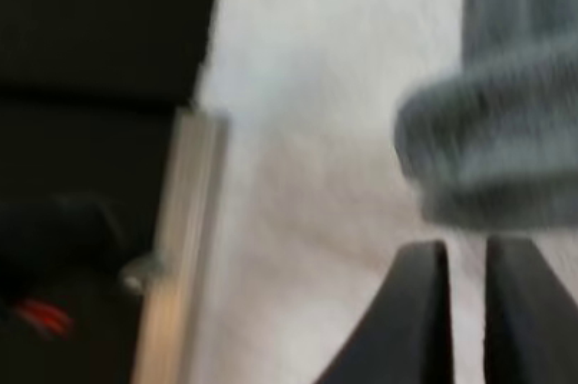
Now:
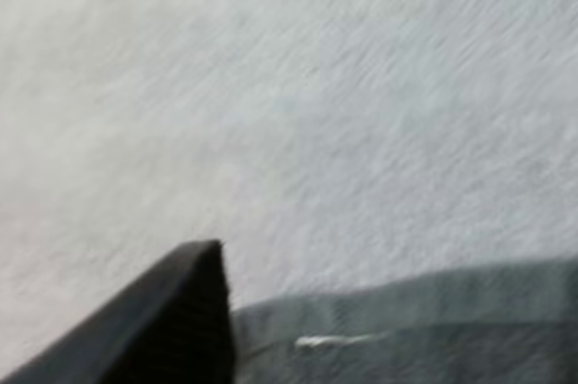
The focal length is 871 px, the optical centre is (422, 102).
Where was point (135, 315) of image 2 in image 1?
on the gripper
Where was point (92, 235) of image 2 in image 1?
out of view
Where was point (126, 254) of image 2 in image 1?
out of view
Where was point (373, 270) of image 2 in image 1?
out of view
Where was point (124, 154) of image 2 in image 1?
out of view
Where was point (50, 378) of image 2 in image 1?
on the gripper
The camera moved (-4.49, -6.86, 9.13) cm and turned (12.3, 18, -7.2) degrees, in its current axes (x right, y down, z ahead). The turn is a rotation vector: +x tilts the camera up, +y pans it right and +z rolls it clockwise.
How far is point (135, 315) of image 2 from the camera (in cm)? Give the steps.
Match in image 1: it moves with the camera, so can't triangulate
Depth by eye ≈ 9.0 cm
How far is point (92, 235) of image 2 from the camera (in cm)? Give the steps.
Match in image 1: out of view, so can't triangulate
Depth by eye ≈ 41.0 cm
